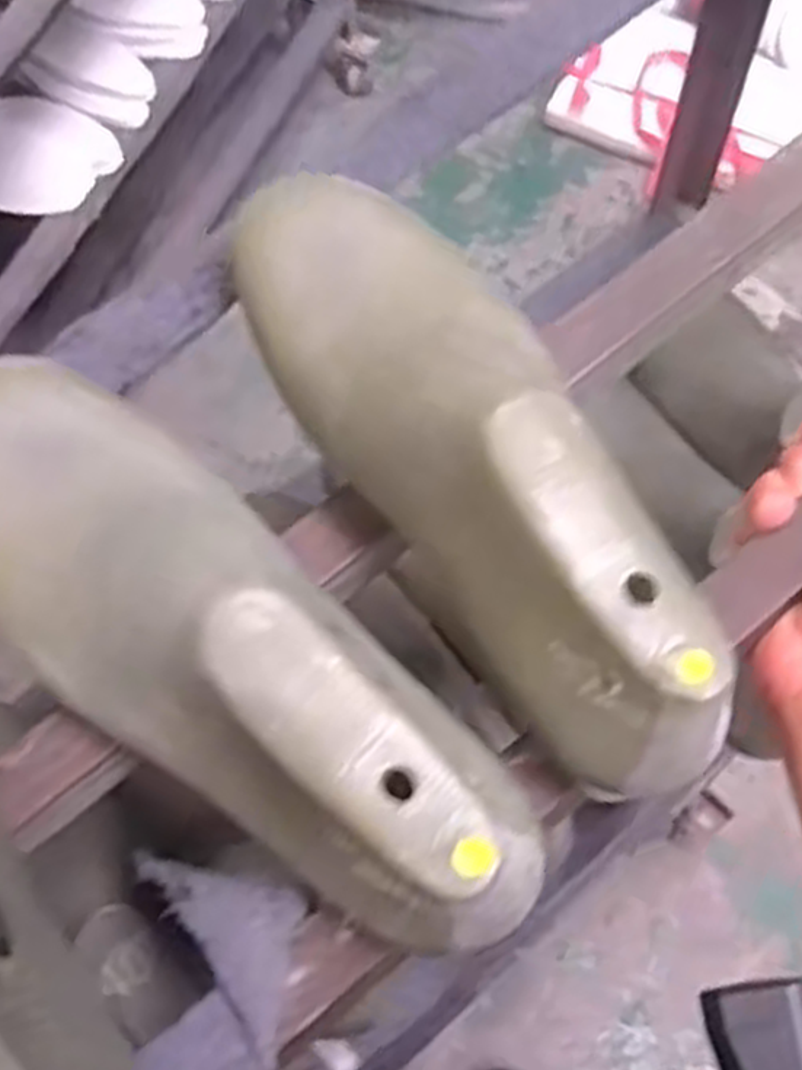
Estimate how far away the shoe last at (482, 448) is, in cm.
35.5
